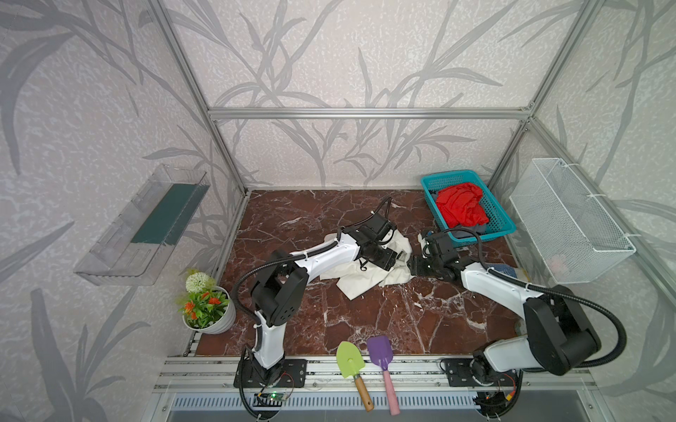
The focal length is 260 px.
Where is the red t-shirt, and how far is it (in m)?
(458, 205), 1.031 m
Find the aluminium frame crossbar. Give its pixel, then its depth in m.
(504, 113), 0.974 m
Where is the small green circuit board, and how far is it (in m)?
(269, 399), 0.723 m
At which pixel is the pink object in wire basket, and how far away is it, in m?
(555, 262), 0.757 m
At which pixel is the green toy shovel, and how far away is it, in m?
(350, 363), 0.763 m
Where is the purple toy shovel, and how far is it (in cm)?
(380, 347), 79.0 cm
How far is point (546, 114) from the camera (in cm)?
92.7
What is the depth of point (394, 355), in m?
0.783
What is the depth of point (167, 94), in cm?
79.1
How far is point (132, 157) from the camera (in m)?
0.670
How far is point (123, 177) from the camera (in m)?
0.638
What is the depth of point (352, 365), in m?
0.762
